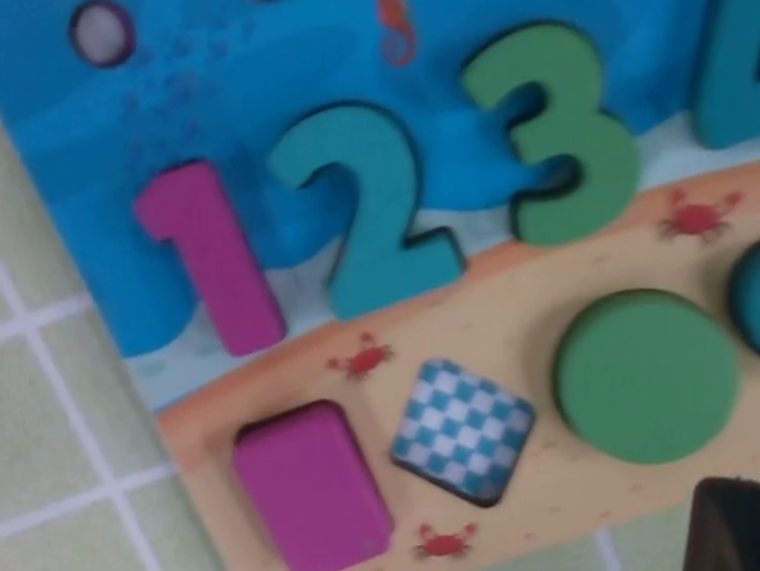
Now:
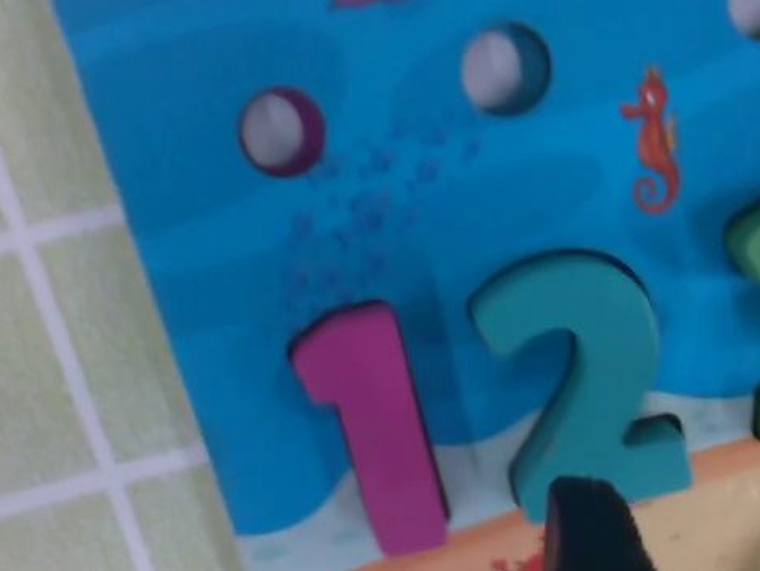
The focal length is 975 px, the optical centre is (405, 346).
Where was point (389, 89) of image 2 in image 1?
out of view
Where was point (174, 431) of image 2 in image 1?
[66, 282]
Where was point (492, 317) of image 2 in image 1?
[282, 161]
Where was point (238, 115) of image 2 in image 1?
[67, 22]
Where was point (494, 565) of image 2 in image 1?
[329, 364]
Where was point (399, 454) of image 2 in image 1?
[230, 277]
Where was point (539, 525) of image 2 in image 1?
[357, 327]
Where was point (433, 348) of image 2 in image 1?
[247, 192]
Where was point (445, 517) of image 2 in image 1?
[281, 326]
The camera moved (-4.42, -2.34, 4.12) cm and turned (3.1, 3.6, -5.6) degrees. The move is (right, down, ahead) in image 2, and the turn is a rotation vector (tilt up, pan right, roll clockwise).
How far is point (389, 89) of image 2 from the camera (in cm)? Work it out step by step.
Same point in image 1: out of view, so can't triangulate
Depth: about 13.9 cm
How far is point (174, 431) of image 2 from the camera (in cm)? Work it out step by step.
Same point in image 1: (66, 282)
Lens distortion: small
With the camera's turn undone = (66, 282) rotated by (-3.1, -3.6, 5.6) degrees = (2, 297)
Shift in x = 2 - 174 = -172 px
Pixels from centre = 2 - 405 = -403 px
Depth = (focal length * move right - pixels from centre * move ahead) / shift = (975 * (-4.42) - (-403) * 4.12) / (-172) = (-4309.5 - (-1660.36)) / (-172) = -2649.14 / (-172) = 15.4 cm
